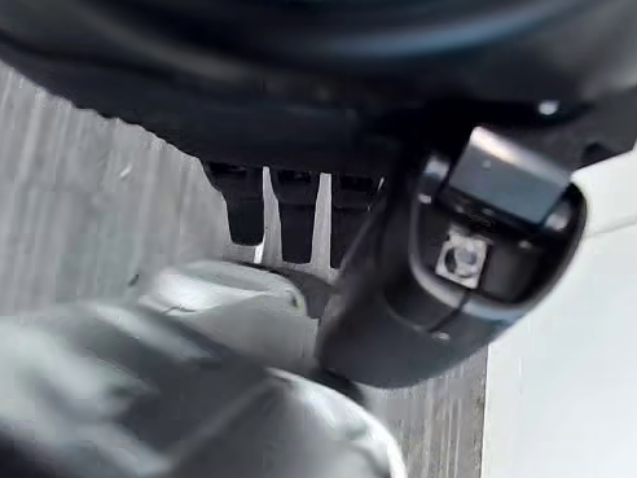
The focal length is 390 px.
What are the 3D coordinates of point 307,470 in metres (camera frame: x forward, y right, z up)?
(0.076, -0.002, -0.046)

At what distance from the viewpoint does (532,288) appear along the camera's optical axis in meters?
0.05

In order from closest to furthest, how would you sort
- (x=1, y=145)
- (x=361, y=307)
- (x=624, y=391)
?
(x=361, y=307), (x=624, y=391), (x=1, y=145)

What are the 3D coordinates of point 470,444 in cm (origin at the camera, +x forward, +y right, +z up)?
(61.0, 25.2, -34.4)

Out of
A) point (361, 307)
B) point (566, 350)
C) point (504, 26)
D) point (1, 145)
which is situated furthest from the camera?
point (1, 145)

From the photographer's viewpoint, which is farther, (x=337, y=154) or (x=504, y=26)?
(x=337, y=154)

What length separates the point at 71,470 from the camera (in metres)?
0.08

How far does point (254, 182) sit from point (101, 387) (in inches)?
2.55

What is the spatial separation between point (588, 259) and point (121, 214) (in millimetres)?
660

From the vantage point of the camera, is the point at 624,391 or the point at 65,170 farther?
the point at 65,170

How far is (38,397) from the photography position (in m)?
0.10

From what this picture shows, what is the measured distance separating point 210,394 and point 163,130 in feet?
0.21

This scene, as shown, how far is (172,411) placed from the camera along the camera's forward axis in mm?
97

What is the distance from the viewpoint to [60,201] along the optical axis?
2.039 feet

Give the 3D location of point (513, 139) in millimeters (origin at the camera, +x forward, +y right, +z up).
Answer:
(49, 25, 13)

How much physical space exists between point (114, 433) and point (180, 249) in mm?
560

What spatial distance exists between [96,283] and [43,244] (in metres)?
0.09

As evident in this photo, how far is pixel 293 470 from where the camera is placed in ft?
0.25

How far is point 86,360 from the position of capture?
0.365ft

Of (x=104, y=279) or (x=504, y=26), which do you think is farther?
(x=104, y=279)

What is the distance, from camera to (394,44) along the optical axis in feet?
0.15

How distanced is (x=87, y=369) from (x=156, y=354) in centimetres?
1.6

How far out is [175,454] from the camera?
3.18 inches
